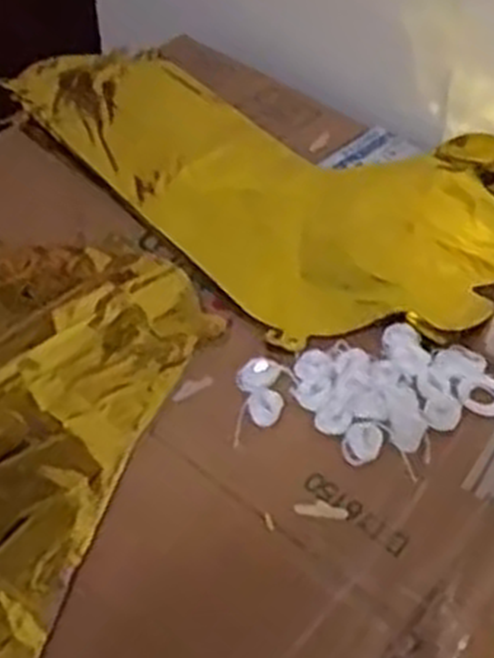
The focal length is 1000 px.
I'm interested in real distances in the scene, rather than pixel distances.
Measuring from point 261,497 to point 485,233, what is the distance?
259 mm

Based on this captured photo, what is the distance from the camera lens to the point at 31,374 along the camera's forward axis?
0.595 metres

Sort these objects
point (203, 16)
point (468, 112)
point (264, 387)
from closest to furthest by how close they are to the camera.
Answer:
point (264, 387) < point (468, 112) < point (203, 16)

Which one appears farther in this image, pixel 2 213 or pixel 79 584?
pixel 2 213

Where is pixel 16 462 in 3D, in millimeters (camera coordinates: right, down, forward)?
(-122, 69, 557)

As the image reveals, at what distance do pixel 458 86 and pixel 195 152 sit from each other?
201mm

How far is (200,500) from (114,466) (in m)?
0.050

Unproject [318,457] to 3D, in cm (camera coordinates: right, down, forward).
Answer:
(4.0, 6.9, 56.3)

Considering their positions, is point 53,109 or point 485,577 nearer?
point 485,577

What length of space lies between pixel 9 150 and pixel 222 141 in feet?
0.545

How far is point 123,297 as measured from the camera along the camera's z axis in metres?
0.637

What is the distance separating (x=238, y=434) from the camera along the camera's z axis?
0.571 meters

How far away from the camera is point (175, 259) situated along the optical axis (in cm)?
67.1

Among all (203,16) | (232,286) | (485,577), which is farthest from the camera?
(203,16)

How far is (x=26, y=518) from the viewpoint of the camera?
535 millimetres

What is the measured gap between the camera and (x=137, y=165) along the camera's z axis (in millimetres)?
732

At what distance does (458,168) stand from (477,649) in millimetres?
372

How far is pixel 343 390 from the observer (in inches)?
23.04

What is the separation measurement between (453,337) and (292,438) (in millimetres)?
121

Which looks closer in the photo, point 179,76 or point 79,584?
point 79,584

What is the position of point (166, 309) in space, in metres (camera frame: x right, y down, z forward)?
(-0.049, -0.013, 0.633)

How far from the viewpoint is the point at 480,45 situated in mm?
692

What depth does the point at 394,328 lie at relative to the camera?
0.616 metres
